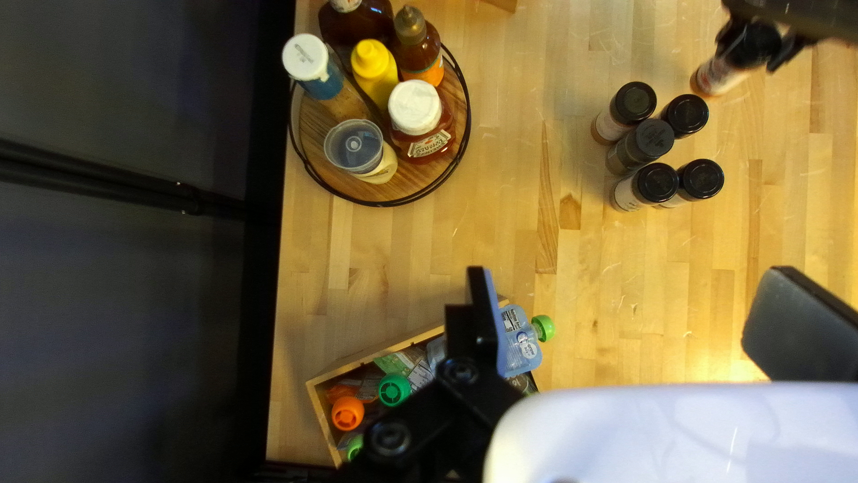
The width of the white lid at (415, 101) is 5.2 cm.
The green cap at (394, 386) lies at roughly 48.4 cm from the camera.
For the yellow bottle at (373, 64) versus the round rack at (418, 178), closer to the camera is the yellow bottle.
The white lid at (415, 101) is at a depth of 46.8 cm.
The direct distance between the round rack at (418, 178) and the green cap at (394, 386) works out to 27.5 cm.
